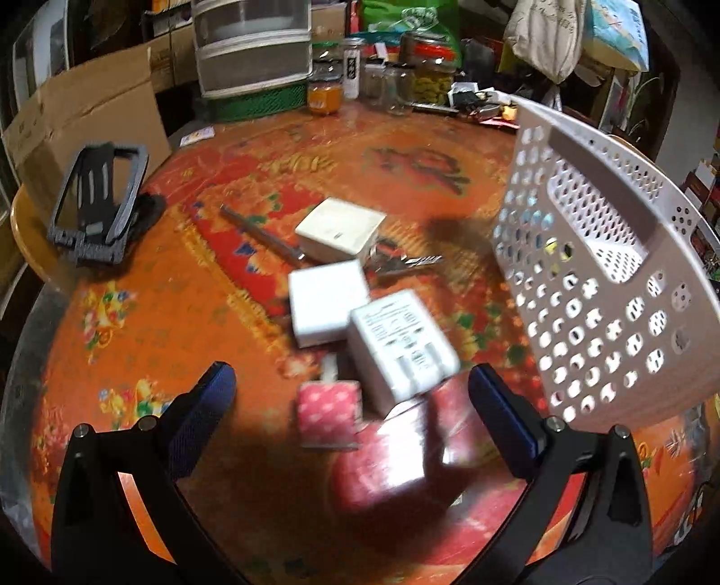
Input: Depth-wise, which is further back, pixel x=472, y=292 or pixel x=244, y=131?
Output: Pixel x=244, y=131.
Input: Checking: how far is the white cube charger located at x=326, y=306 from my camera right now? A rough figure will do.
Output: Approx. 143 millimeters.
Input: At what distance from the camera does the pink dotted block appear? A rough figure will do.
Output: Approx. 102 millimeters.
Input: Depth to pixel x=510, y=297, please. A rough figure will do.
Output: Approx. 185 millimeters.
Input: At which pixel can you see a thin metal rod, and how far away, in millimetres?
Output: x=266, y=234, 215 millimeters
